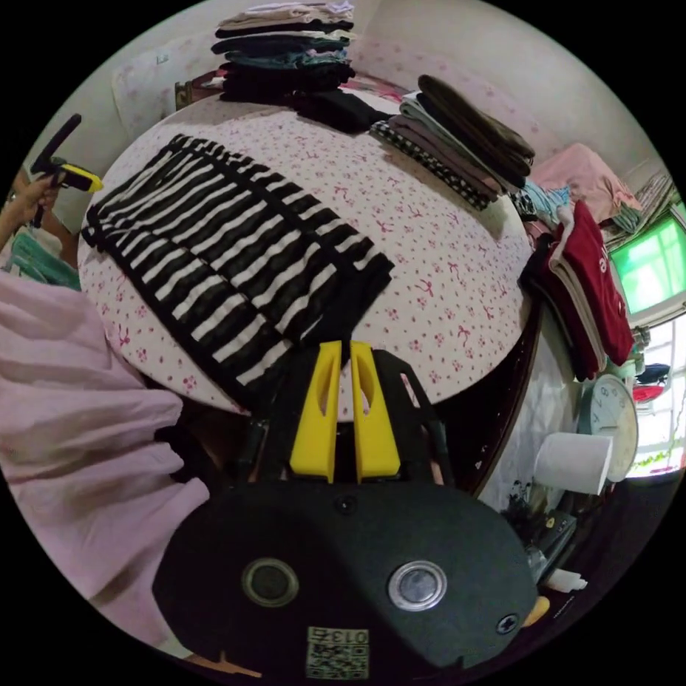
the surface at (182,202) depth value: 201 millimetres
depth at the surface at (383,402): 80 millimetres
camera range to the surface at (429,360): 239 millimetres
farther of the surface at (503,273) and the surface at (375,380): the surface at (503,273)
